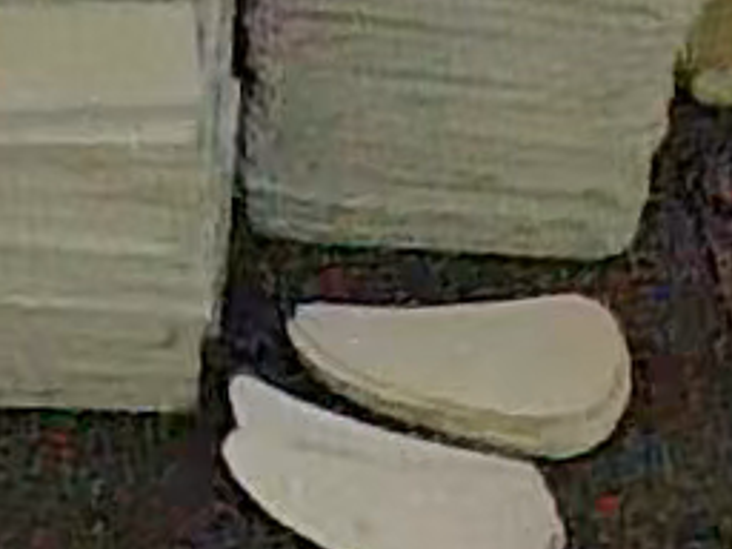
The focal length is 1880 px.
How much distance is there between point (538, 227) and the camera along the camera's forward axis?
0.43 meters

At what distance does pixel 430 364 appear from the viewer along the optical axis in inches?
15.77

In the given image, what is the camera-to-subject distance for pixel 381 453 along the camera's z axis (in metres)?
0.39

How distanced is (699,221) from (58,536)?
164 millimetres

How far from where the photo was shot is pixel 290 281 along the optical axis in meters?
0.43

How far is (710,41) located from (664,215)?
1.89 inches

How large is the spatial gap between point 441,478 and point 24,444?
87 mm

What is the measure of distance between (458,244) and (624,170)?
0.04m

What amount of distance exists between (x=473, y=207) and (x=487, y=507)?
2.91 inches

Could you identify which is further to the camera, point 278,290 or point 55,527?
point 278,290

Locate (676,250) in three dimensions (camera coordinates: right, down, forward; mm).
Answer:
(72, -6, 434)

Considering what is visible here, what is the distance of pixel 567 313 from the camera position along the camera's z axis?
0.41 metres

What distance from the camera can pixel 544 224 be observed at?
1.398 feet

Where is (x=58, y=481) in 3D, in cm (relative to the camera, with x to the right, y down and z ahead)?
(-6.3, 4.3, 38.9)

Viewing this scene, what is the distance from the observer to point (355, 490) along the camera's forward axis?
0.39 m

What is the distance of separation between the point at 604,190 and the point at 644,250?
0.073ft

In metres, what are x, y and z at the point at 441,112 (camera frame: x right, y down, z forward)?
(0.017, -0.035, 0.410)

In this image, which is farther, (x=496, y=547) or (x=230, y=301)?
(x=230, y=301)

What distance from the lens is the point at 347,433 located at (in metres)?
0.39

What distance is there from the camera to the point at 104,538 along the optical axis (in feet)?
1.25

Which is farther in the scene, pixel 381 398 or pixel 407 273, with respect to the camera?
pixel 407 273
